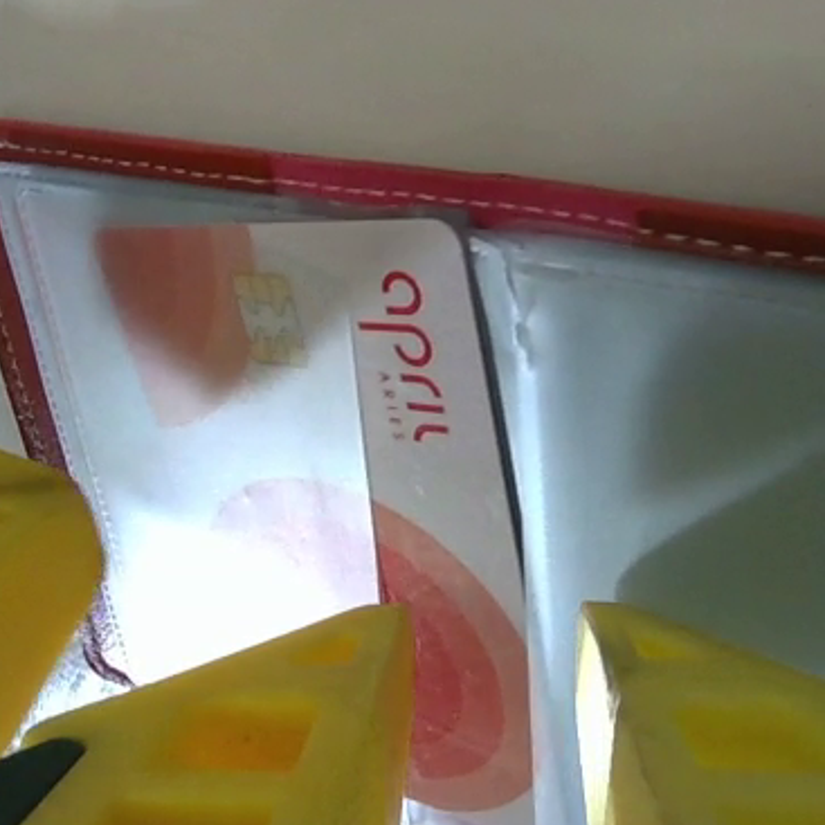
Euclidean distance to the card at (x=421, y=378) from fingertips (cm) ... 3
